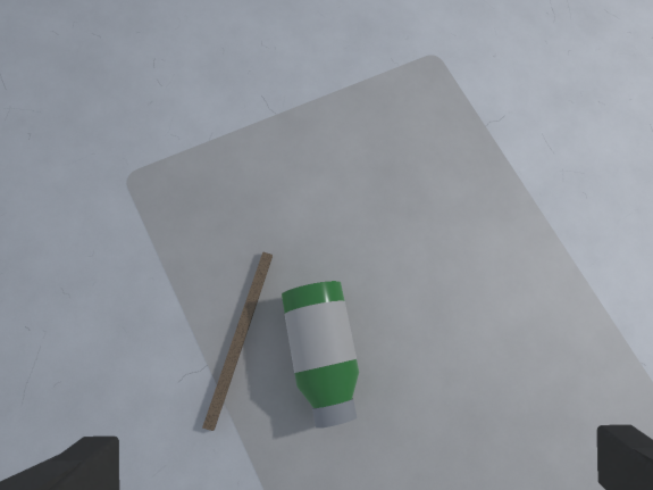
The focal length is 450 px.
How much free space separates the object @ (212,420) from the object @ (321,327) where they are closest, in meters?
0.02 m
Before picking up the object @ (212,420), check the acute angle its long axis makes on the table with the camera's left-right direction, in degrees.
74 degrees
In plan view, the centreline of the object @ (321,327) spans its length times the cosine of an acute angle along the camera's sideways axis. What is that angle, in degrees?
79 degrees
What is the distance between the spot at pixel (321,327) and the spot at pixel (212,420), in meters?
0.10 m
